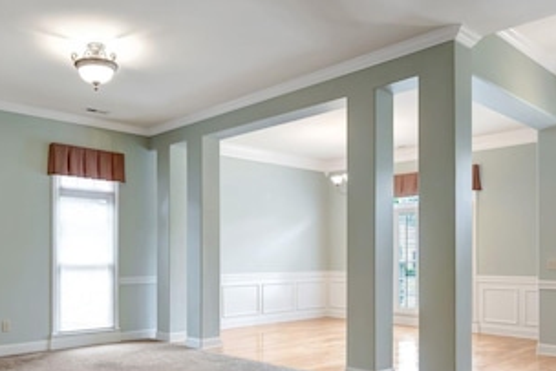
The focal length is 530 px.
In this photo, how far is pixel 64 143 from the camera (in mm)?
6352

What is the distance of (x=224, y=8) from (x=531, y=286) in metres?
6.40

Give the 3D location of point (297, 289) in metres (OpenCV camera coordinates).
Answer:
(0.32, 1.98, 9.84)

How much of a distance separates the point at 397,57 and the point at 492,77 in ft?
3.03

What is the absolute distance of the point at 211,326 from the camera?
6.41 meters

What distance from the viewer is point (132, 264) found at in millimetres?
6830

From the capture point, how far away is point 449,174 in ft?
14.7

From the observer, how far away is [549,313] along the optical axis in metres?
6.69

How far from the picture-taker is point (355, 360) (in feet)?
16.0

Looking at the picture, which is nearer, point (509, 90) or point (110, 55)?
point (110, 55)

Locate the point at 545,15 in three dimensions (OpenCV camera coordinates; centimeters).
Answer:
(192, -121, 447)

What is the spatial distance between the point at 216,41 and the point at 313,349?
395 cm

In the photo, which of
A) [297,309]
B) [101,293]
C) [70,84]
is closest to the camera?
[70,84]

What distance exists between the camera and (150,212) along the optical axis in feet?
23.5

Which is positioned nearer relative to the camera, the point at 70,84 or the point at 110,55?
the point at 110,55

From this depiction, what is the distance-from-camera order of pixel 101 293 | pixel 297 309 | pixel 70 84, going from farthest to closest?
pixel 297 309, pixel 101 293, pixel 70 84

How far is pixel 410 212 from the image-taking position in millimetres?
9556

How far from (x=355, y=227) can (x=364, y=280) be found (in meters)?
0.50

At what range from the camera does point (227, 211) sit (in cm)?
881

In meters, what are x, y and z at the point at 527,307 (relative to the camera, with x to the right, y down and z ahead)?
(3.55, 1.83, 8.14)

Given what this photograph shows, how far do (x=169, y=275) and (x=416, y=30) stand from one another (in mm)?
4144

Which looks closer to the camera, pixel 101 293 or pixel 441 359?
pixel 441 359

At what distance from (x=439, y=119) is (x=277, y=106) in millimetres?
1871
